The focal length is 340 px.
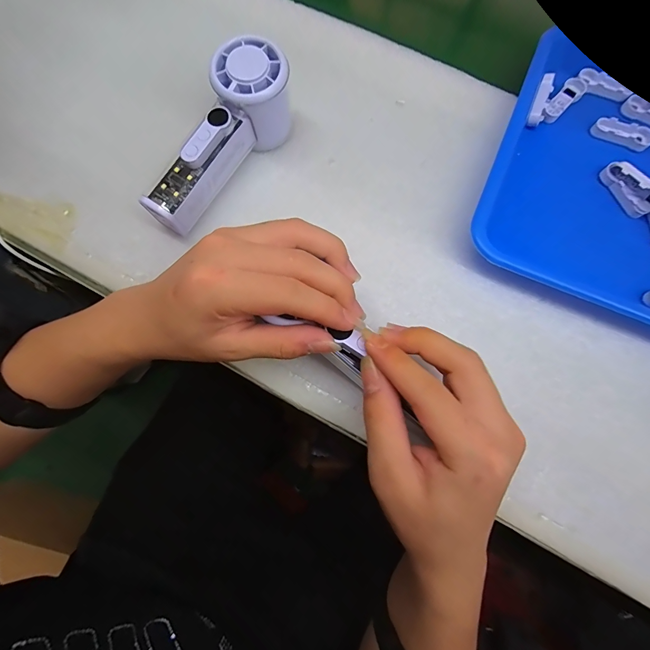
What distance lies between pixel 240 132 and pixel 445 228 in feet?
0.598

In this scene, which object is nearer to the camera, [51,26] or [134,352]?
[134,352]

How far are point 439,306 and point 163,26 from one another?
470 mm

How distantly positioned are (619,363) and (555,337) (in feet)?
0.179

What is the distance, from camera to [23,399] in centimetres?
23.7

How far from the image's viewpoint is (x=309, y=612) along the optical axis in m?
0.362

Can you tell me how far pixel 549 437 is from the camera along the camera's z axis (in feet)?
0.816

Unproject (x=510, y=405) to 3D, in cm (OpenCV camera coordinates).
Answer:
(14.1, 6.1, 25.7)

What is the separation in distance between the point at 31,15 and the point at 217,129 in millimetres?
362

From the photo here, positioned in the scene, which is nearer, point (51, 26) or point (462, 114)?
point (462, 114)

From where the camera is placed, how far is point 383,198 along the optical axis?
0.971 feet

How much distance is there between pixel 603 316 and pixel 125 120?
0.590 m

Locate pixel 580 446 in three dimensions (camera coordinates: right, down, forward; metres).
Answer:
(0.186, 0.088, 0.247)

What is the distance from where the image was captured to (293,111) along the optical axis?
0.994 feet

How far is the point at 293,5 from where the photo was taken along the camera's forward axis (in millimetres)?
342

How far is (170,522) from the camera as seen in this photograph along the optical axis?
0.407 meters

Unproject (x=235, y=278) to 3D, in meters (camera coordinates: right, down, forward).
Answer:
(-0.045, -0.023, 0.172)

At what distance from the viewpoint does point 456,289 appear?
27.5cm

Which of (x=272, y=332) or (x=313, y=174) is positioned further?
(x=313, y=174)

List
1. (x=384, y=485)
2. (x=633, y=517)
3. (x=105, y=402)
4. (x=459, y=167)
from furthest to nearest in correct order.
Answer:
1. (x=105, y=402)
2. (x=459, y=167)
3. (x=633, y=517)
4. (x=384, y=485)

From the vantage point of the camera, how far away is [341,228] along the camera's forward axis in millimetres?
285

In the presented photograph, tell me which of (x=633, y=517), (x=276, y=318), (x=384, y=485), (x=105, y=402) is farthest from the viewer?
(x=105, y=402)

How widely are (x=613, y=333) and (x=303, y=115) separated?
0.321 meters
